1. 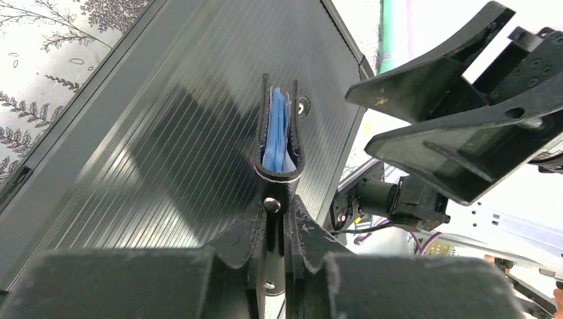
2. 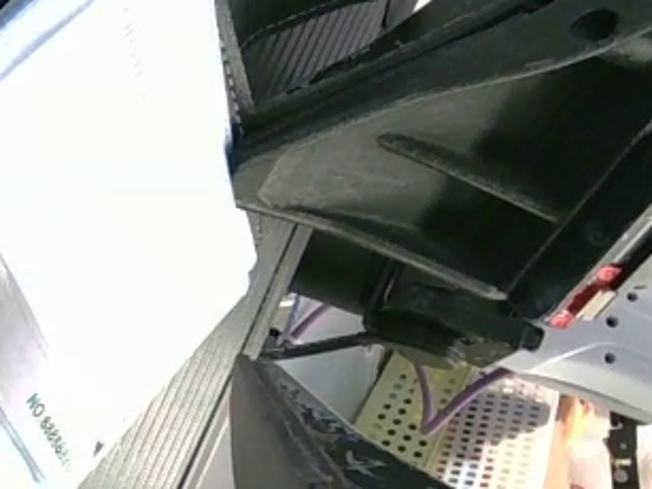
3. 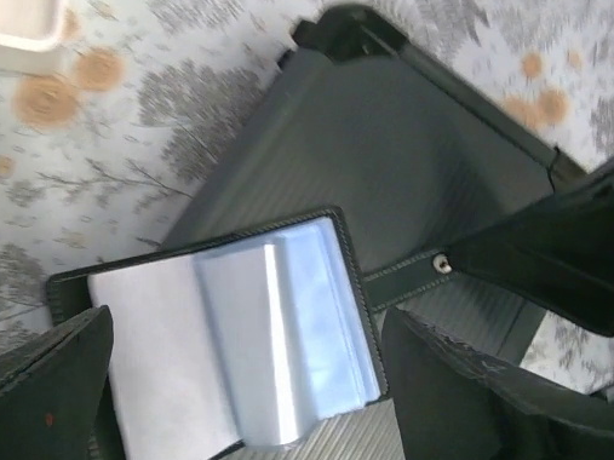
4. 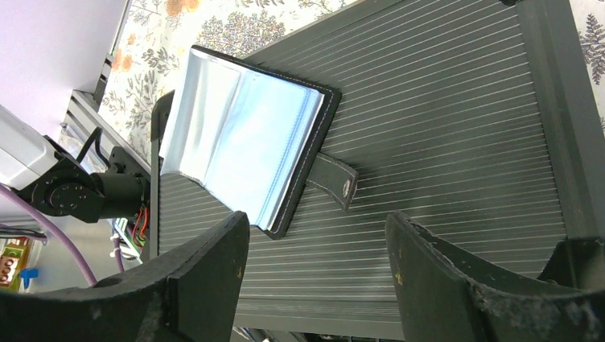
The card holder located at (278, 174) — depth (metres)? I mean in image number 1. roughly 0.102 m
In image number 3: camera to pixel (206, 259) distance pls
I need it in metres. roughly 0.245 m
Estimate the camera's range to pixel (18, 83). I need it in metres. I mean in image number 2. roughly 0.125 m
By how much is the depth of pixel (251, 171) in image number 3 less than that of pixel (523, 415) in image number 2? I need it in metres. 0.674 m
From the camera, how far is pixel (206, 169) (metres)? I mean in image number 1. roughly 0.182 m
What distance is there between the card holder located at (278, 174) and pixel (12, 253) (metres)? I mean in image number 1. roughly 0.115 m
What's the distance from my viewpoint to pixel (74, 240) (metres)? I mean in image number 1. roughly 0.134 m
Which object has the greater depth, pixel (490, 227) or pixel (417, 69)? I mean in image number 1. pixel (490, 227)
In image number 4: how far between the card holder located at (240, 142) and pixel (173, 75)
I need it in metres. roughly 0.301 m
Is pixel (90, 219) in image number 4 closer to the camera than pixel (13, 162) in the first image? no
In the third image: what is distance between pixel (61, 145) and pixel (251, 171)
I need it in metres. roughly 0.149 m
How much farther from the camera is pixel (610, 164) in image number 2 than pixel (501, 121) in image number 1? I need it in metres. 0.054 m
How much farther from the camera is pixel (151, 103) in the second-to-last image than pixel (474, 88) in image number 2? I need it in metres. 0.161 m
